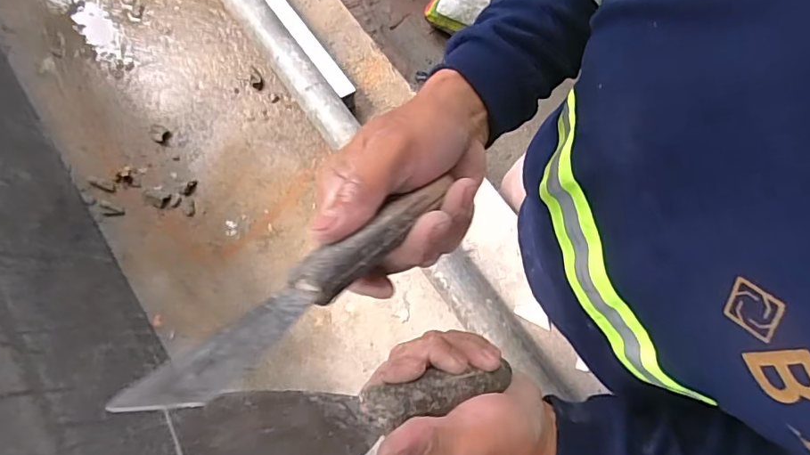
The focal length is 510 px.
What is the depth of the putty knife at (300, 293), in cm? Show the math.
Opposite edges: (132, 413), (451, 181)
True size across the line of sight ~ 17.3 cm
Size in pixels = sqrt((451 - 132)**2 + (413 - 181)**2) = 394 px
Distance from the camera = focal length * true size / size in pixels = 510 * 17.3 / 394 = 22.4 cm
